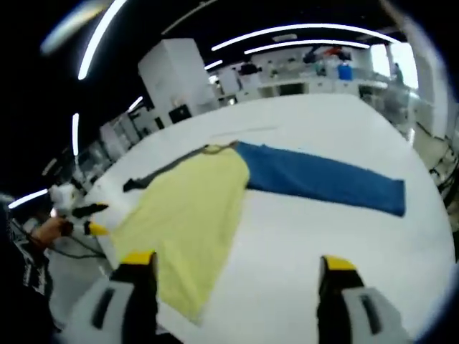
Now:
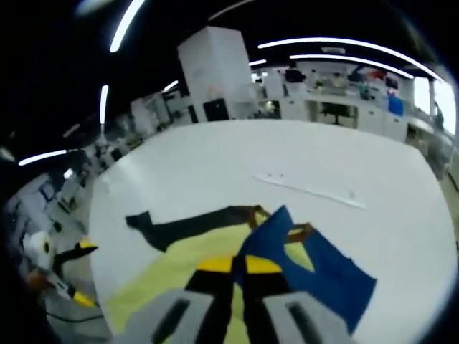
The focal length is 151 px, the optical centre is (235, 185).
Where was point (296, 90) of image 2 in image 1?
[249, 81]
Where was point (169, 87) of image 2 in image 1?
[134, 105]
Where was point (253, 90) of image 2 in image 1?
[212, 91]
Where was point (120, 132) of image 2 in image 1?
[94, 160]
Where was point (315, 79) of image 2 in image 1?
[271, 68]
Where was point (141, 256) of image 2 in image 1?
[136, 196]
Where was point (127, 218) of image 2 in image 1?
[123, 187]
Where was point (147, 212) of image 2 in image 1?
[137, 177]
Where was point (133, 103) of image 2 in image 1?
[102, 129]
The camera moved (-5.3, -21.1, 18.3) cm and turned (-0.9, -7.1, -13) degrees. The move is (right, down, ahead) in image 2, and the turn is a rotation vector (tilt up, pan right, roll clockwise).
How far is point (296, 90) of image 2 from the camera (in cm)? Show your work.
Match in image 1: (249, 81)
Lens distortion: too large to triangulate
Estimated depth ≈ 175.8 cm
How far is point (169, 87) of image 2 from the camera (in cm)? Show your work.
Match in image 1: (134, 105)
Lens distortion: too large to triangulate
Estimated depth ≈ 418.5 cm
